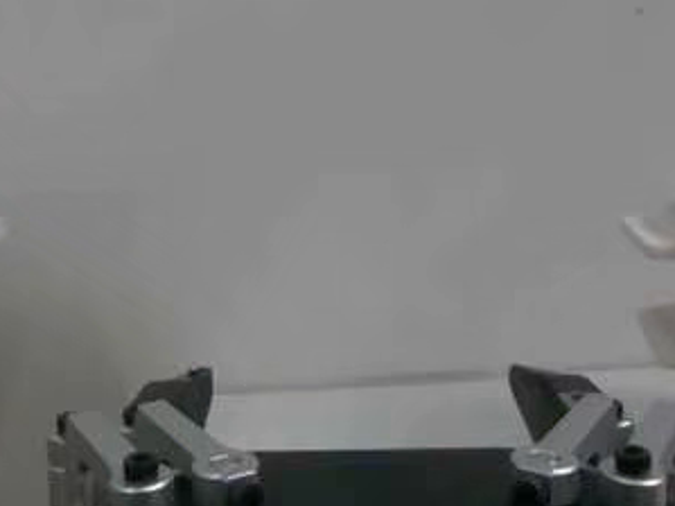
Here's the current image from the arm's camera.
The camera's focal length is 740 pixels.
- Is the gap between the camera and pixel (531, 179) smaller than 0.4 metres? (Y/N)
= N
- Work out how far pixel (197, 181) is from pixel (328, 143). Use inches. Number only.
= 5.3
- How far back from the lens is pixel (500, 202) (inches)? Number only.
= 27.3
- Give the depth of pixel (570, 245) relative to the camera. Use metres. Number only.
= 0.694
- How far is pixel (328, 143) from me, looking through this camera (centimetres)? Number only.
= 70.0
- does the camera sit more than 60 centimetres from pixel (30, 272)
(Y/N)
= Y
